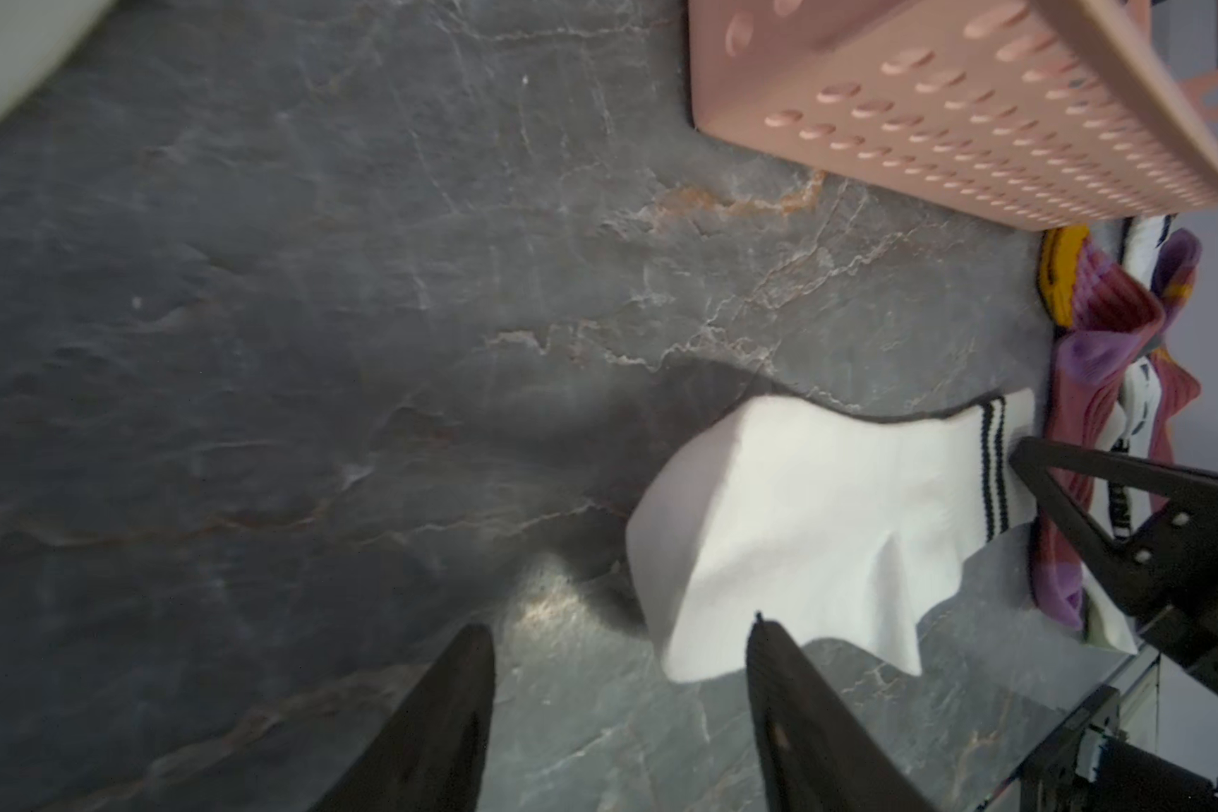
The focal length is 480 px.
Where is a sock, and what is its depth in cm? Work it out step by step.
Location: (811, 516)
Endpoints: (828, 411), (834, 637)
Size in the image = √((834 − 828)² + (637 − 411)²) = 226 px
Actual size ≈ 7.9 cm
Distance from the camera = focal length × actual size ÷ size in the image = 480 × 7.9 ÷ 226 = 16.8 cm
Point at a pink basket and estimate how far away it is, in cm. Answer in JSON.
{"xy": [975, 86], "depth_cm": 11.3}
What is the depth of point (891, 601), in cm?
19.3
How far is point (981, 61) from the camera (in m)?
0.102
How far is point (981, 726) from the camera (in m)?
0.260
